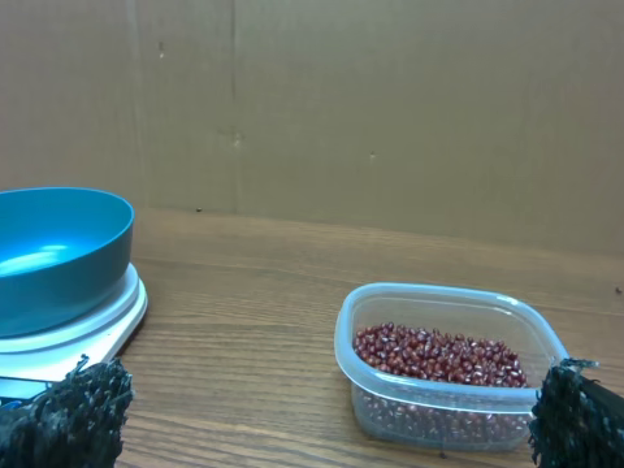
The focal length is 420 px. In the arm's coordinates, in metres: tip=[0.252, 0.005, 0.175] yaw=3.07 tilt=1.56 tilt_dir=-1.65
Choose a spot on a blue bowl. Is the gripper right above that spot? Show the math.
Blue bowl: pixel (26, 247)
Going straight down, the gripper lands: below the picture
Error right in the picture ≈ -0.286 m
Error up in the picture ≈ 0.280 m
Picture right, in the arm's axes = (cos(yaw), sin(yaw)) = (cos(3.07), sin(3.07)) = (-0.997, 0.072)
Picture up, in the arm's axes = (-sin(yaw), cos(yaw)) = (-0.072, -0.997)
Move = error right · picture right + error up · picture up = -0.286 · (-0.997, 0.072) + 0.280 · (-0.072, -0.997) = (0.265, -0.300) m
Target = tip + move = (0.252, 0.005) + (0.265, -0.300) = (0.517, -0.295) m
Length of the move = √(0.265² + (-0.300)²) = 0.400 m
Lined up (within 0.02 m)? 0.400 ≥ 0.02, so no
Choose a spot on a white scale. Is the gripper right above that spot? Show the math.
White scale: pixel (38, 356)
Going straight down, the gripper lands: below the picture
Error right in the picture ≈ -0.211 m
Error up in the picture ≈ 0.170 m
Picture right, in the arm's axes = (cos(yaw), sin(yaw)) = (cos(3.07), sin(3.07)) = (-0.997, 0.072)
Picture up, in the arm's axes = (-sin(yaw), cos(yaw)) = (-0.072, -0.997)
Move = error right · picture right + error up · picture up = -0.211 · (-0.997, 0.072) + 0.170 · (-0.072, -0.997) = (0.198, -0.185) m
Target = tip + move = (0.252, 0.005) + (0.198, -0.185) = (0.450, -0.180) m
Length of the move = √(0.198² + (-0.185)²) = 0.271 m
Lined up (within 0.02 m)? 0.271 ≥ 0.02, so no
